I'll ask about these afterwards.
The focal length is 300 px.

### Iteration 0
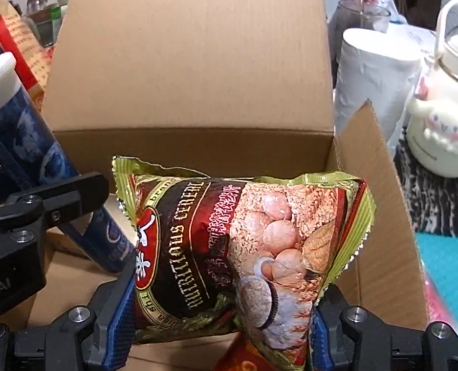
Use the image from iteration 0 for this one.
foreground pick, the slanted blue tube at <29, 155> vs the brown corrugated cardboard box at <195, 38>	The slanted blue tube.

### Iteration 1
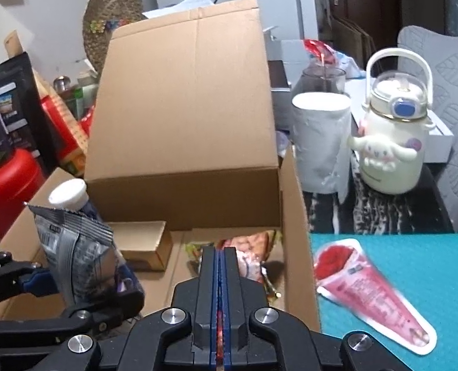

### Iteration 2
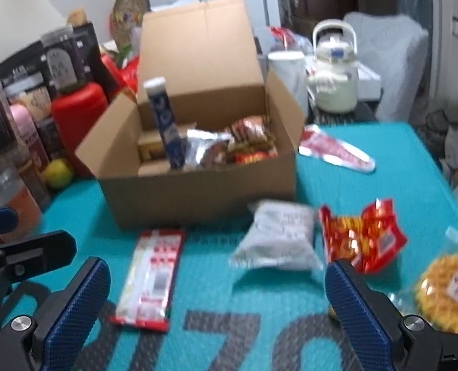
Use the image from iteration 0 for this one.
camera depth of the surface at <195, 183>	9.7 cm.

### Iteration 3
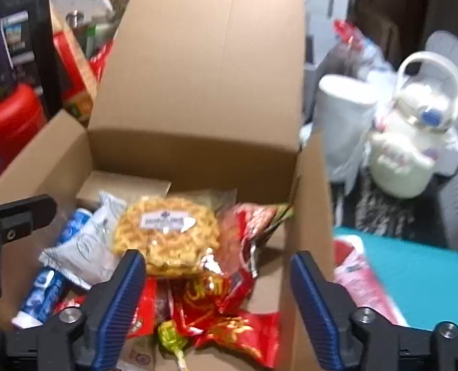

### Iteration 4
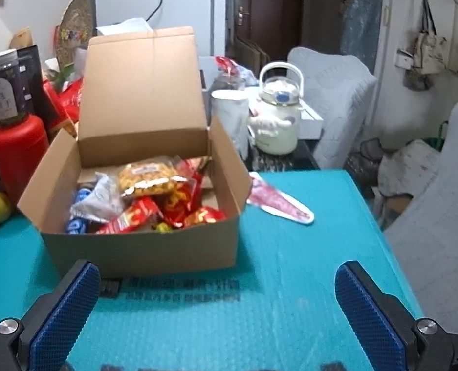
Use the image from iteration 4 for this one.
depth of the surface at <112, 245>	31.0 cm.
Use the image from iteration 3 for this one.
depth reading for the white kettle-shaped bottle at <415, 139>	31.2 cm.
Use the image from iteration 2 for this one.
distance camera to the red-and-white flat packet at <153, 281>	29.4 cm.
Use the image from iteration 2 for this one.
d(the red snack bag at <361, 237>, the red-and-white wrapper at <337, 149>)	20.7 cm.
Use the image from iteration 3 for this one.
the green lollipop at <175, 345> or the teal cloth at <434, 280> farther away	The teal cloth.
